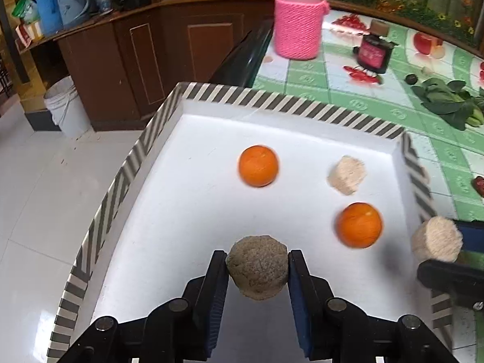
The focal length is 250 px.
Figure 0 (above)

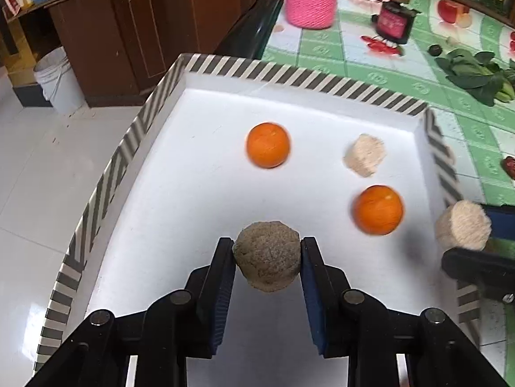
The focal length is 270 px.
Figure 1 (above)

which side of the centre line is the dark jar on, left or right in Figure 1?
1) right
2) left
1
